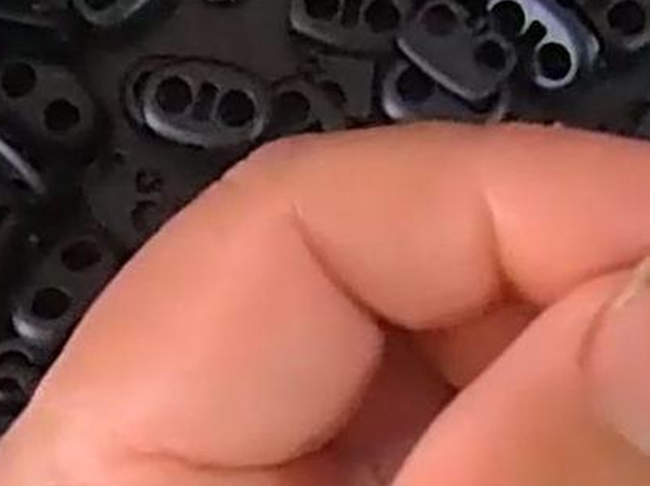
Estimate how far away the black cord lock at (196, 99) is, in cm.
19.3
